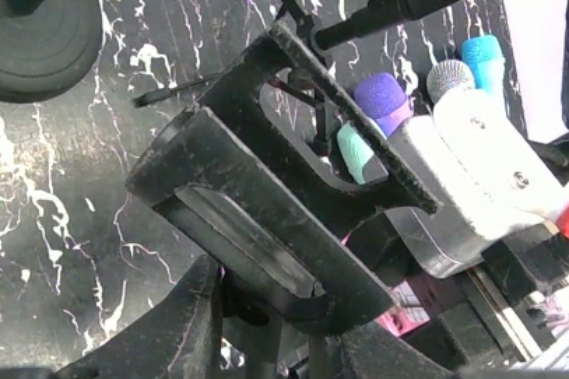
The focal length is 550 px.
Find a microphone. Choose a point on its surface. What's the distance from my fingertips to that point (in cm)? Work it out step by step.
Where the fingertips would meet: at (266, 273), depth ≈ 14.9 cm
Microphone: at (481, 53), depth ≈ 64.2 cm
Ahead = object depth − fingertip depth = 64.2 − 14.9 = 49.3 cm
Right of the fingertips ≈ 24.7 cm
Down from the fingertips ≈ -19.7 cm
Total distance = √(ahead² + right² + down²) = √(49.3² + 24.7² + (-19.7)²) = 58.6 cm
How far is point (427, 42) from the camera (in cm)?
62.8
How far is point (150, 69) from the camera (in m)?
0.396
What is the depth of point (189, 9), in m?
0.421
